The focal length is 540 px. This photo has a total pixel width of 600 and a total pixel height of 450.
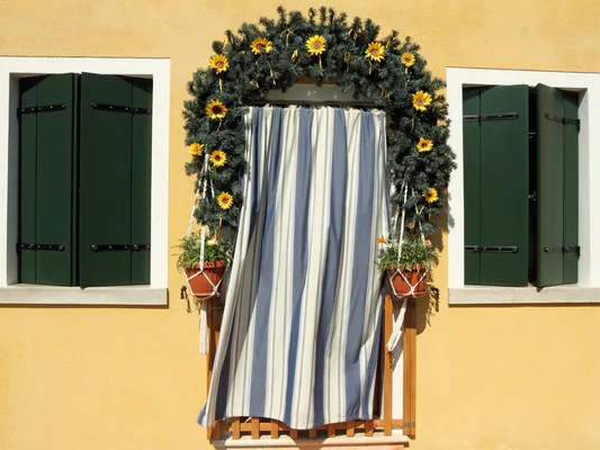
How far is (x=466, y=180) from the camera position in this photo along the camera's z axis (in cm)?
396

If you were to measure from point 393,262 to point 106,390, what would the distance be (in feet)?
7.16

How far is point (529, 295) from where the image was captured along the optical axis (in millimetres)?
3879

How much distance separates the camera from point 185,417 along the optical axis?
378 centimetres

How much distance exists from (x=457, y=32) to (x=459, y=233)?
1453 millimetres

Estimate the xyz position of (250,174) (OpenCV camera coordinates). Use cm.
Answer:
(-33, -33, 357)

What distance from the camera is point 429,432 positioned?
3.88 m

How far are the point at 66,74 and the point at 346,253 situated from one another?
2296 mm

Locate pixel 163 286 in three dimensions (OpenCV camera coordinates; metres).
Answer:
(-0.96, 0.43, 3.80)

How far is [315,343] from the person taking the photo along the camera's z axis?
143 inches

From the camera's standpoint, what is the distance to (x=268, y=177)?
3.64m

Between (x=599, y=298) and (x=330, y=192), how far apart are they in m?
2.16

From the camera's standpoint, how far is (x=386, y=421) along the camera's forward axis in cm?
379

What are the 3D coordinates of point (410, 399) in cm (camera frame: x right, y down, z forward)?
(78, 124, 382)

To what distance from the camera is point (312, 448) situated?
376 centimetres

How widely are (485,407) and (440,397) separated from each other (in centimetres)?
34

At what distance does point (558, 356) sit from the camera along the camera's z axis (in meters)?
3.94

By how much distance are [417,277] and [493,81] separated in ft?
5.11
